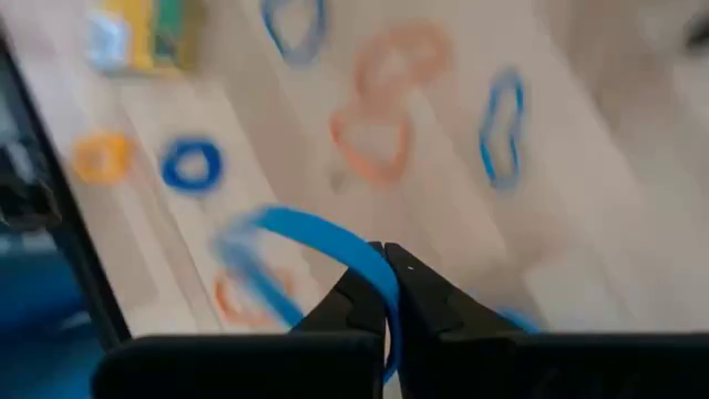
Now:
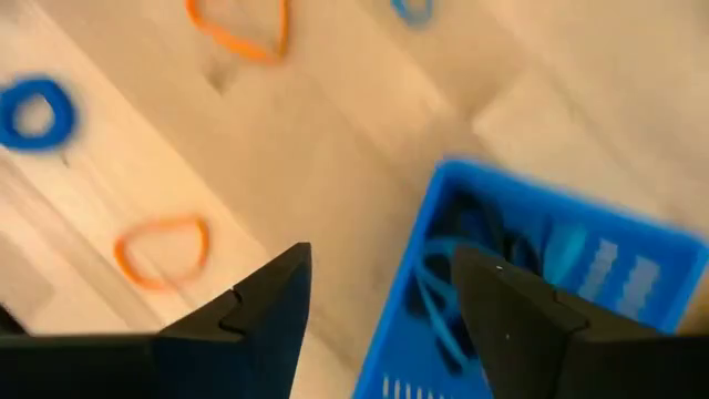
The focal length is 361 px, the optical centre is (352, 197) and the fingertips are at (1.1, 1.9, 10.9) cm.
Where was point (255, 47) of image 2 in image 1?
[369, 166]
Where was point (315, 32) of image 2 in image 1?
[420, 171]
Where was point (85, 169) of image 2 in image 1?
[214, 213]
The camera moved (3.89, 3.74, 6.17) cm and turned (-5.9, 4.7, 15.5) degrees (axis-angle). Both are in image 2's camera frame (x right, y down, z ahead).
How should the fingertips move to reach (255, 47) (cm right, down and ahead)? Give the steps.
Match in image 1: (369, 166)
Lens distortion: small
With the camera's turn undone = (369, 166) rotated by (5.9, -4.7, -15.5) degrees = (326, 129)
Shift in y = 129 − 47 = 82 px
Pixels from centre = 129 − 197 = -68 px
Depth = (focal length × move down − pixels from centre × move ahead) ÷ shift = (361 × 3.74 − (-68) × 6.17) ÷ 82 = (1350.14 − (-419.56)) ÷ 82 = 1769.7 ÷ 82 = 21.6 cm
Right of the camera ≈ -5.9 cm
Down from the camera ≈ -9.1 cm
From the fingertips = (right, down, depth) − fingertips = (-5.9, -9.1, 21.6) − (1.1, 1.9, 10.9) = (-7.0, -11.0, 10.7) cm
Between the fingers? no
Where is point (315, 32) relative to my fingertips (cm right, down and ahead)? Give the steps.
Match in image 1: (420, 171)
Lens distortion: small
With the camera's turn undone = (420, 171) rotated by (5.9, -4.7, -15.5) degrees = (376, 121)
Shift in y = 121 − 32 = 89 px
Pixels from centre = 121 − 197 = -76 px
Depth = (focal length × move down − pixels from centre × move ahead) ÷ shift = (361 × 3.74 − (-76) × 6.17) ÷ 89 = (1350.14 − (-468.92)) ÷ 89 = 1819.06 ÷ 89 = 20.4 cm
Right of the camera = (x − centre x) × depth ÷ focal length = (315 − 352) × 20.4 ÷ 361 = -2.1 cm
Down from the camera = (y − centre y) × depth ÷ focal length = (32 − 197) × 20.4 ÷ 361 = -9.3 cm
From the fingertips = (right, down, depth) − fingertips = (-2.1, -9.3, 20.4) − (1.1, 1.9, 10.9) = (-3.2, -11.2, 9.5) cm
Between the fingers? no
